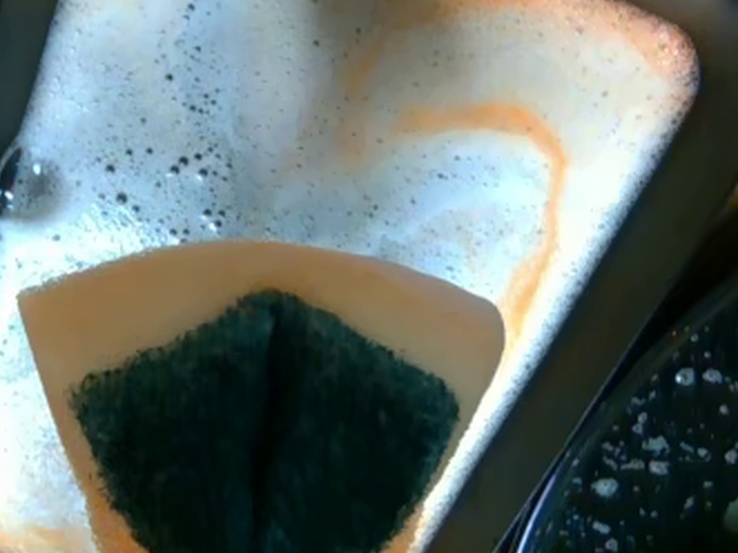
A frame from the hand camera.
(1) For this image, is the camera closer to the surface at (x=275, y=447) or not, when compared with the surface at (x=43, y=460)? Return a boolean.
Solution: True
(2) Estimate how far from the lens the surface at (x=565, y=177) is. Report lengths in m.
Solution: Roughly 0.230m.
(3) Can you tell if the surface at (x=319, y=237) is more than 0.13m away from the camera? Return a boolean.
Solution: True
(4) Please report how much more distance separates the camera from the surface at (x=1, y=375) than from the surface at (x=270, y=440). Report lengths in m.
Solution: Roughly 0.140m.
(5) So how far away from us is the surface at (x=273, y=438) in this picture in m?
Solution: Roughly 0.084m.
